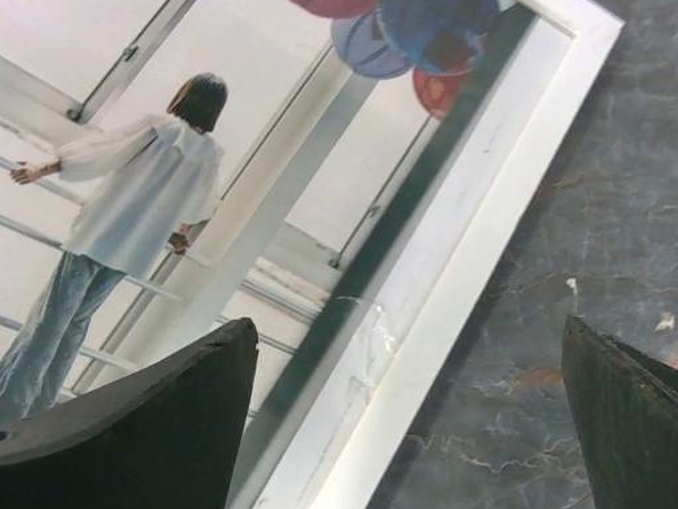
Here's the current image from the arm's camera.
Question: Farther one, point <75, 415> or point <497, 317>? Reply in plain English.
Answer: Checking point <75, 415> against point <497, 317>, the farther from the camera turns out to be point <497, 317>.

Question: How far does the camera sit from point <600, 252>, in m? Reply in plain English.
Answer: Along the camera's viewing axis, point <600, 252> is 0.278 m out.

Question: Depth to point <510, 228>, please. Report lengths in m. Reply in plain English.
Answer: The depth of point <510, 228> is 0.275 m.

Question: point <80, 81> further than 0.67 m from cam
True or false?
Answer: False

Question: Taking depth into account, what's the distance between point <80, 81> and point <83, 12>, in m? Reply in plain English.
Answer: The direct distance between point <80, 81> and point <83, 12> works out to 0.035 m.

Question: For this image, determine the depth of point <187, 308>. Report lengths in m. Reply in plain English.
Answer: Point <187, 308> has a depth from the camera of 0.268 m.

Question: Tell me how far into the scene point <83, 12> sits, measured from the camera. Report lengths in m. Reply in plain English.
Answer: In camera coordinates, point <83, 12> has a depth of 0.292 m.

